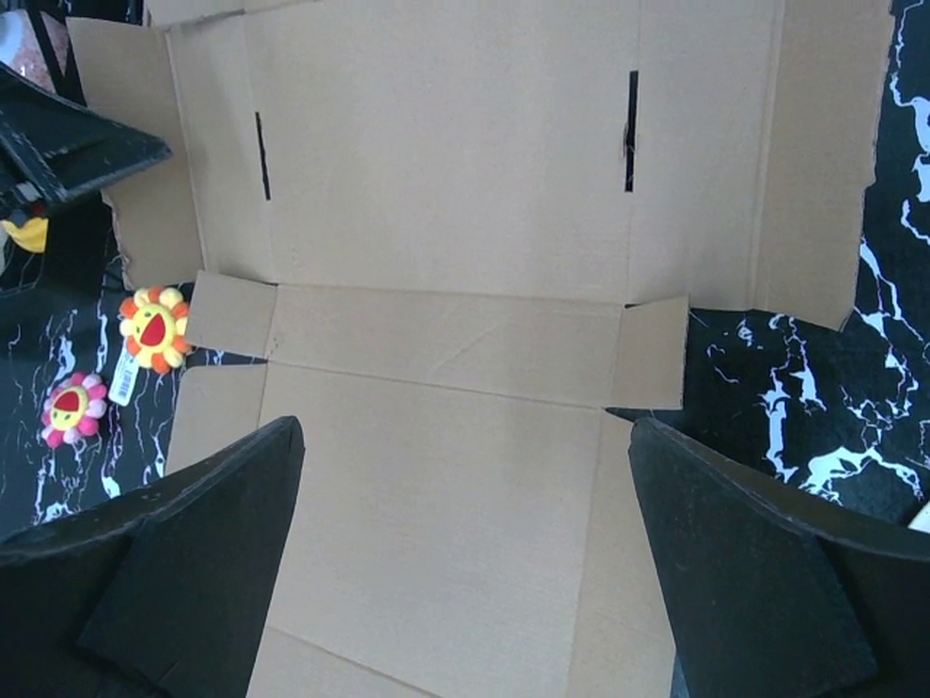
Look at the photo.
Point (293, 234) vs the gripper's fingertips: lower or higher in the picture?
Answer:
higher
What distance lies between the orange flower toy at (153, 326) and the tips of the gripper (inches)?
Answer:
15.6
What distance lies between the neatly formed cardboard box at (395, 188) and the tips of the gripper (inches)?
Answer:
10.4
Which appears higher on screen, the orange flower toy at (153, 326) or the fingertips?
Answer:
the orange flower toy at (153, 326)
